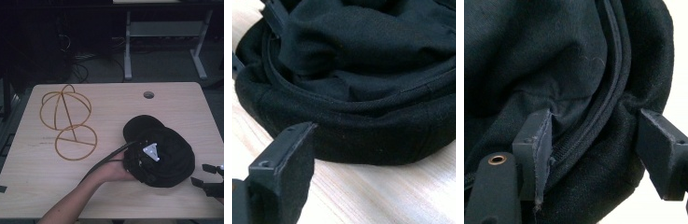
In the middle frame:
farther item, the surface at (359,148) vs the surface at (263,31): The surface at (263,31)
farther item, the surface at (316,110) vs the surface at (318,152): The surface at (318,152)
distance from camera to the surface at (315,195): 0.157 m
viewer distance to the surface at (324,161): 0.171 m
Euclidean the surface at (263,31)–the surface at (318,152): 0.113 m
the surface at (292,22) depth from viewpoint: 0.167 m
